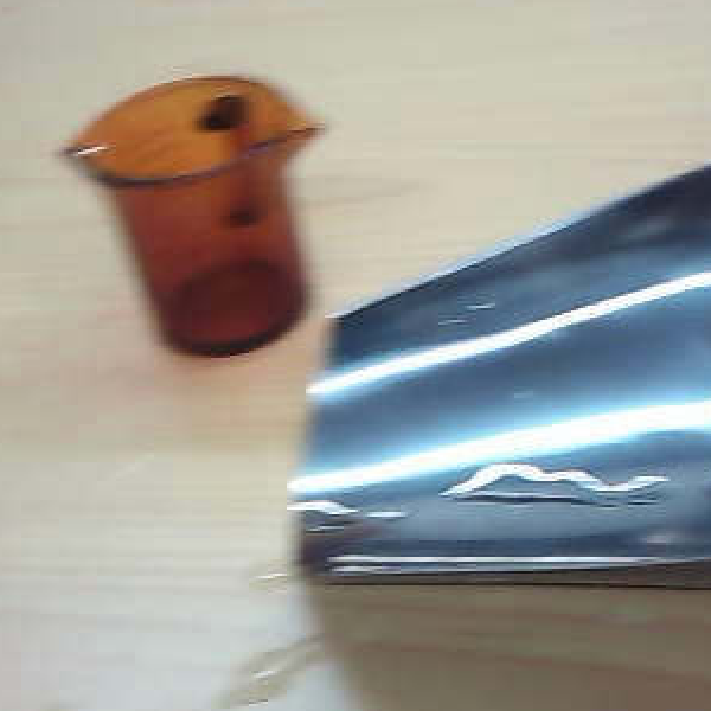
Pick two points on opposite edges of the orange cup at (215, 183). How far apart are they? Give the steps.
Real span ≈ 7.9 cm
Endpoints: (163, 84), (291, 327)
Span in pixels = √((291 − 163)² + (327 − 84)²) = 275 px
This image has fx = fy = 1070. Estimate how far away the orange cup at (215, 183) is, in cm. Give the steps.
Distance = focal length × real span ÷ span in pixels = 1070 × 7.9 ÷ 275 = 30.7 cm
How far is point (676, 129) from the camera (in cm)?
37.6
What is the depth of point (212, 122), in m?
0.319
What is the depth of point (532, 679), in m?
0.224
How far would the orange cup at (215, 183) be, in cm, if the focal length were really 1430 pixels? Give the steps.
Distance = focal length × real span ÷ span in pixels = 1430 × 7.9 ÷ 275 = 41.1 cm
